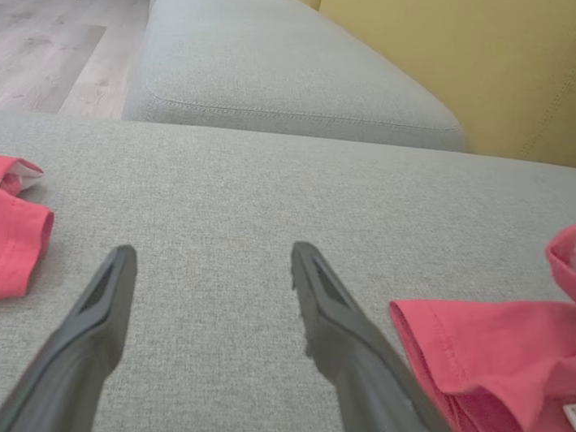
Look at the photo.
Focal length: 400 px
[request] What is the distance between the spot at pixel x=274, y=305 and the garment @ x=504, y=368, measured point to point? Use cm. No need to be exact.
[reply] 11 centimetres
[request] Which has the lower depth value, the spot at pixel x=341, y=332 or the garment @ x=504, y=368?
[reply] the spot at pixel x=341, y=332
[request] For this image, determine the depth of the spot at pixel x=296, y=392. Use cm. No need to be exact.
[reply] 19 centimetres
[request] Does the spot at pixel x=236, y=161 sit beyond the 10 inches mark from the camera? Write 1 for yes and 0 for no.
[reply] 1
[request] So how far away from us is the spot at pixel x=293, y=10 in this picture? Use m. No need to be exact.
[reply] 1.16 metres
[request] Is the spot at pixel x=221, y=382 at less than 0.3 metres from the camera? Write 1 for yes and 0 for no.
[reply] 1
